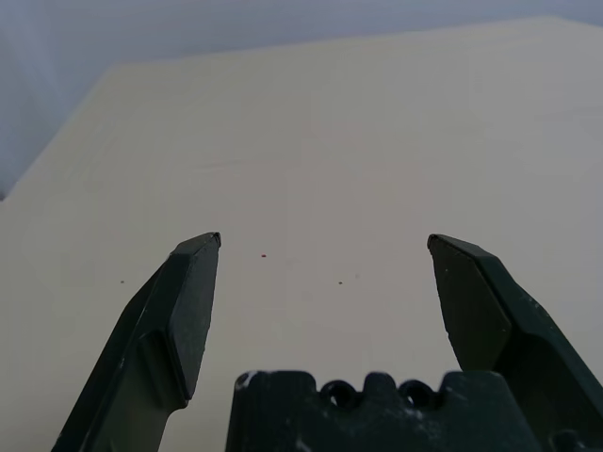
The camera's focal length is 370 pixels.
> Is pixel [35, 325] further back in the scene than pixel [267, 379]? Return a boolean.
true
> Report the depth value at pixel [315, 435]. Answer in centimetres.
5.4 centimetres, roughly.
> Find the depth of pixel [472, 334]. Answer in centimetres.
It's about 9.6 centimetres away.
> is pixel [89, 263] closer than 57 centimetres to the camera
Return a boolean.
true
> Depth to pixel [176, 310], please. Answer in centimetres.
I'd estimate 8.2 centimetres.
